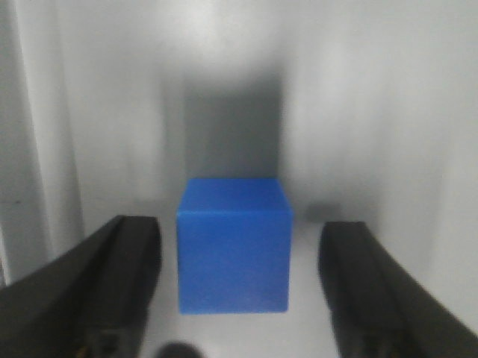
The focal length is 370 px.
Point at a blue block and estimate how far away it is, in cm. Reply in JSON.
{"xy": [234, 221], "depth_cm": 10.8}
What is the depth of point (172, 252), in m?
0.15
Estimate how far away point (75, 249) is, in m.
0.09
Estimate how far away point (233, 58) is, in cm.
13.1
